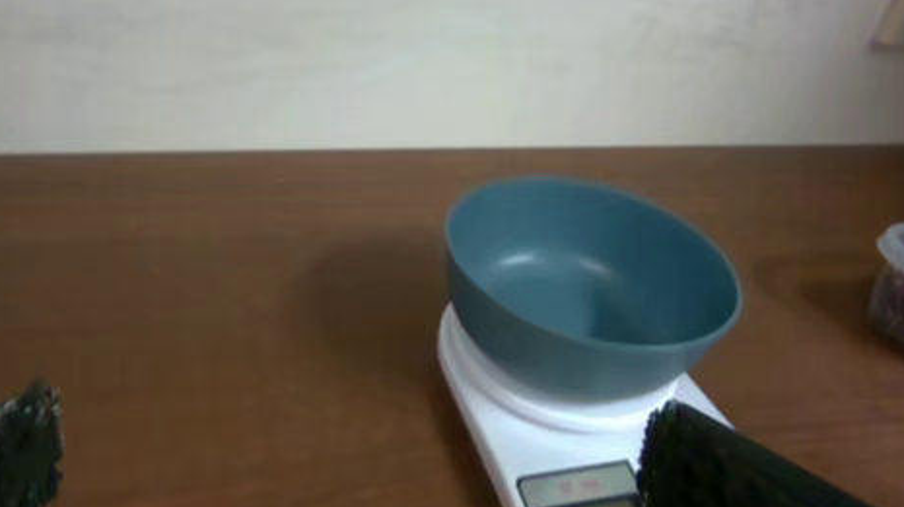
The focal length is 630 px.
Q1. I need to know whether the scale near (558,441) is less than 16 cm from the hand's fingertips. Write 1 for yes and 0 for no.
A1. 0

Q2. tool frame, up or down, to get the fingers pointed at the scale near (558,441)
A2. down

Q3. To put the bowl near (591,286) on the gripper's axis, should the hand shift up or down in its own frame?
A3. down

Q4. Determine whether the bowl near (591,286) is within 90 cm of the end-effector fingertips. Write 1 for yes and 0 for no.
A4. 1

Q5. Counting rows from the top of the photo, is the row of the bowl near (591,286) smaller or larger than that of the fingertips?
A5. smaller

